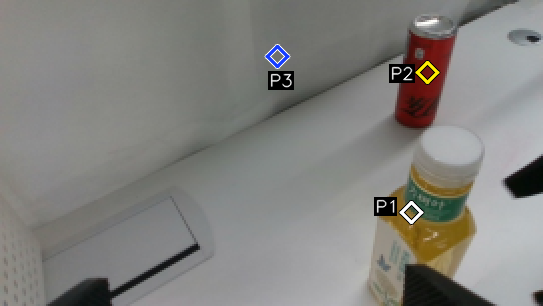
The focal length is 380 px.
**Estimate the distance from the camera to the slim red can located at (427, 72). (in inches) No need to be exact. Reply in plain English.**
The slim red can located at (427, 72) is at a depth of 19 inches.

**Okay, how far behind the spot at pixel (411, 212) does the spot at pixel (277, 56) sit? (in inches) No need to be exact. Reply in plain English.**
Depth-wise, the spot at pixel (277, 56) exceeds the spot at pixel (411, 212) by 11 inches.

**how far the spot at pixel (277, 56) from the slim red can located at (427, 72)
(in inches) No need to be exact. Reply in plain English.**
The distance of the spot at pixel (277, 56) from the slim red can located at (427, 72) is about 8 inches.

